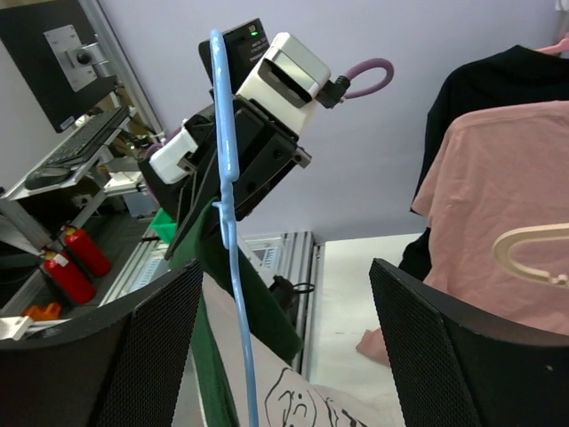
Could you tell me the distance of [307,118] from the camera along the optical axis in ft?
0.878

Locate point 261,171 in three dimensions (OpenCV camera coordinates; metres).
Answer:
(-0.020, -0.035, 0.265)

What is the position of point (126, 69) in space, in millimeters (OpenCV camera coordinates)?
(-342, -312, 731)

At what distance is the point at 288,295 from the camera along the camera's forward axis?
68.2 centimetres

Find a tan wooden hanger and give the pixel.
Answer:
(503, 249)

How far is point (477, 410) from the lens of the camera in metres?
0.067

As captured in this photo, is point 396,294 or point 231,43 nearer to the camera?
point 396,294

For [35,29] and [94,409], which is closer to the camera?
[94,409]

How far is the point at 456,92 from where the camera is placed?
562 millimetres

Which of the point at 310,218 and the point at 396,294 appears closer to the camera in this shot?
the point at 396,294

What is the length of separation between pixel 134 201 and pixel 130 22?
235.4cm

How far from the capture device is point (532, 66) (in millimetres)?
534

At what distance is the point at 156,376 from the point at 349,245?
0.847 metres

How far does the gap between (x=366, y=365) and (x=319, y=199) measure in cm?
42.3

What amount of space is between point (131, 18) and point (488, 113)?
2.192 ft

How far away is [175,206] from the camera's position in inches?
23.49

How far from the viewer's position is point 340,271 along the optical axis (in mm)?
856

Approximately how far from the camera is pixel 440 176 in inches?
22.58
